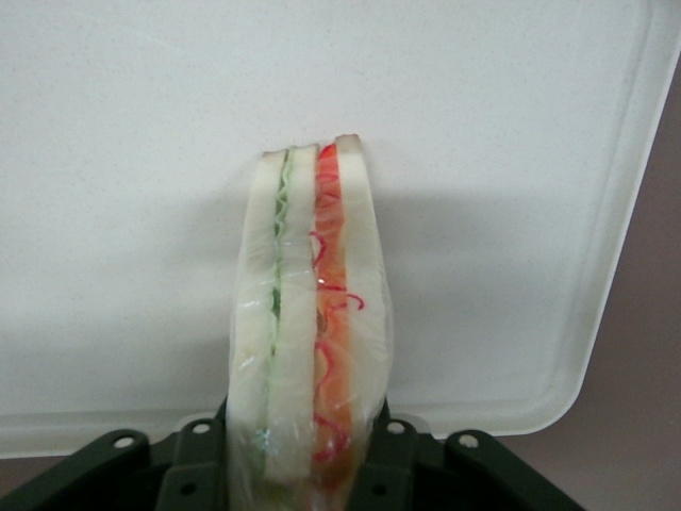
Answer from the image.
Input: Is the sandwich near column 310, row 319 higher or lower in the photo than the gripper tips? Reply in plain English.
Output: In the photo, the sandwich near column 310, row 319 appears higher than the gripper tips.
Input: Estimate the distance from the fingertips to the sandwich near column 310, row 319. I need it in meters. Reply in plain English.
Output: From the end effector fingertips to the sandwich near column 310, row 319 it is 0.057 m.
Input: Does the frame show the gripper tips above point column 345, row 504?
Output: Yes.
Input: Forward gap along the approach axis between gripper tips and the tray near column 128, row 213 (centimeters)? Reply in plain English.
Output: The fingertips would draw even with the tray near column 128, row 213 after a forward move of 4.1 cm.
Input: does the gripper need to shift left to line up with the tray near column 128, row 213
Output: Yes
